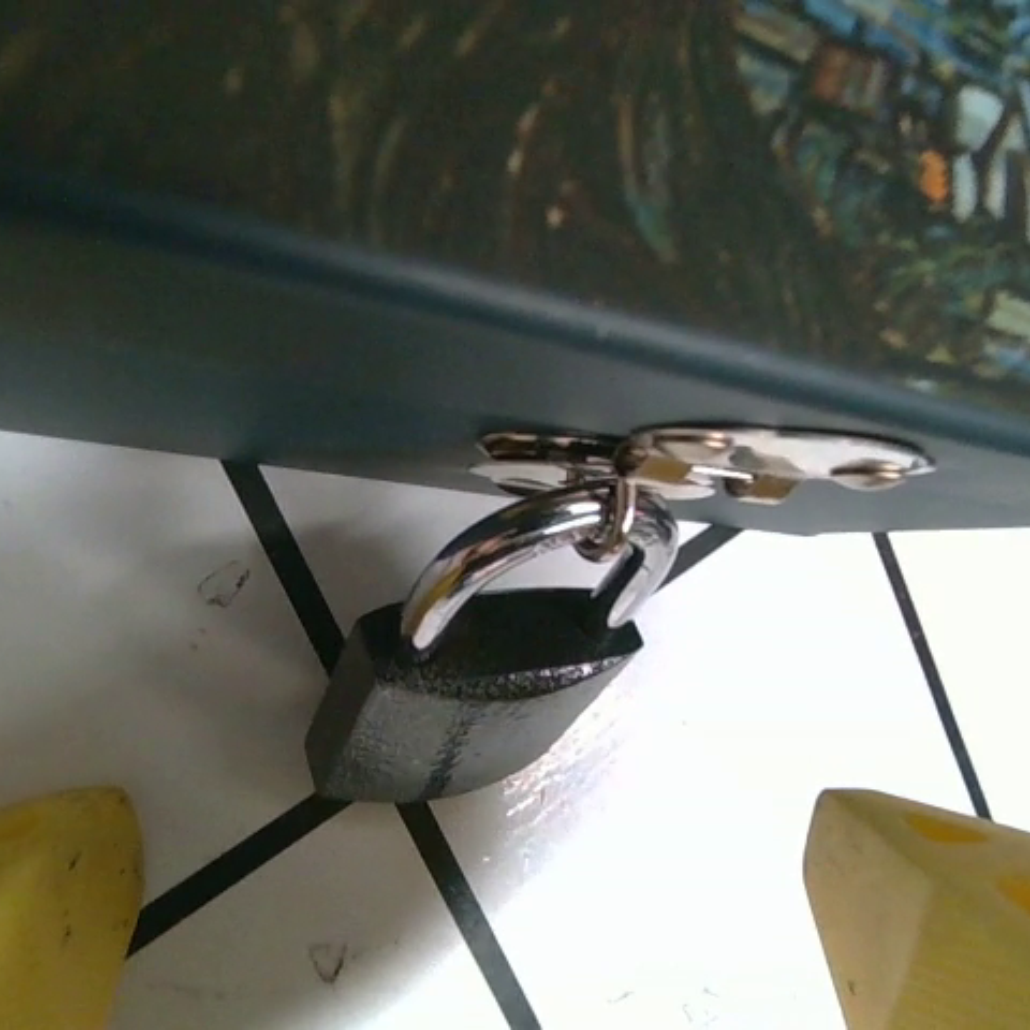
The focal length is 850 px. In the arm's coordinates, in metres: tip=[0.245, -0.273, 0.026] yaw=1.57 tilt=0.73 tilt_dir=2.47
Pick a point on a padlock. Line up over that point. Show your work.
Padlock: at (455, 687)
Spot straight below the gripper: (429, 808)
Offset right in the picture ≈ -0.006 m (measured in the arm's xy plane; from this camera angle, the point appears right of the landing spot)
Offset up in the picture ≈ 0.017 m
Picture right, in the arm's axes = (cos(yaw), sin(yaw)) = (cos(1.57), sin(1.57)) = (0.001, 1.000)
Picture up, in the arm's axes = (-sin(yaw), cos(yaw)) = (-1.000, 0.001)
Move = offset right × picture right + offset up × picture up = -0.006 × (0.001, 1.000) + 0.017 × (-1.000, 0.001) = (-0.017, -0.006) m
Goal = tip + move = (0.245, -0.273) + (-0.017, -0.006) = (0.228, -0.279) m
Distance to move = √((-0.017)² + (-0.006)²) = 0.018 m
Lined up to begin with (within 0.02 m)? 0.018 < 0.02, so yes
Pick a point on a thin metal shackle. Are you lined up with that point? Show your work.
Thin metal shackle: at (552, 520)
Spot straight below the gripper: (429, 808)
Offset right in the picture ≈ -0.004 m
Offset up in the picture ≈ 0.033 m
Picture right, in the arm's axes = (cos(yaw), sin(yaw)) = (cos(1.57), sin(1.57)) = (0.001, 1.000)
Picture up, in the arm's axes = (-sin(yaw), cos(yaw)) = (-1.000, 0.001)
Move = offset right × picture right + offset up × picture up = -0.004 × (0.001, 1.000) + 0.033 × (-1.000, 0.001) = (-0.033, -0.004) m
Goal = tip + move = (0.245, -0.273) + (-0.033, -0.004) = (0.212, -0.277) m
Distance to move = √((-0.033)² + (-0.004)²) = 0.033 m
Lined up (within 0.02 m)? 0.033 ≥ 0.02, so no
